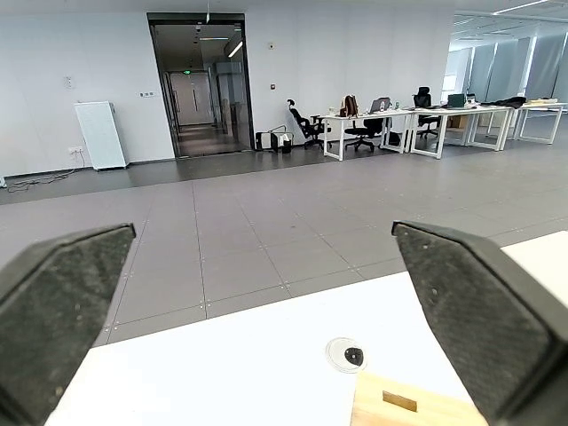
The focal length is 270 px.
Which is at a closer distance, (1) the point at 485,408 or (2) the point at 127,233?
(1) the point at 485,408

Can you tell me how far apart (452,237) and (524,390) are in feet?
0.110

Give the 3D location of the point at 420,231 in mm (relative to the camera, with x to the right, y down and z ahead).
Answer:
(41, 2, 80)

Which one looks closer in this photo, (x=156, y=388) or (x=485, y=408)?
(x=485, y=408)

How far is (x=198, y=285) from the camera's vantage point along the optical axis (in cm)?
173.7

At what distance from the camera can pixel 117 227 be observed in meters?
0.087

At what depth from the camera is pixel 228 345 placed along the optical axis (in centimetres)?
43.2

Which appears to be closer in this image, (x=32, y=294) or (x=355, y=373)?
(x=32, y=294)

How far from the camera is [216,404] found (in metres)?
0.348

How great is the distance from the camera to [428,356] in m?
0.401

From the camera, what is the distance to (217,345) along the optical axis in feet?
1.418

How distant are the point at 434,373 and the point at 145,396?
0.395 metres

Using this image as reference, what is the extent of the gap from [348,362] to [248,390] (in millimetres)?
148

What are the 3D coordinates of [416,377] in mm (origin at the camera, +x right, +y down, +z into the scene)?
(186, 212, 369)

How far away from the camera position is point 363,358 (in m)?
0.402

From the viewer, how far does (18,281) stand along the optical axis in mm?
53

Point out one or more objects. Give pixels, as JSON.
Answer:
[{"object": "seat board", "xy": [398, 404]}]

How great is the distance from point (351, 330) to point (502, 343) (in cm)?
43.5
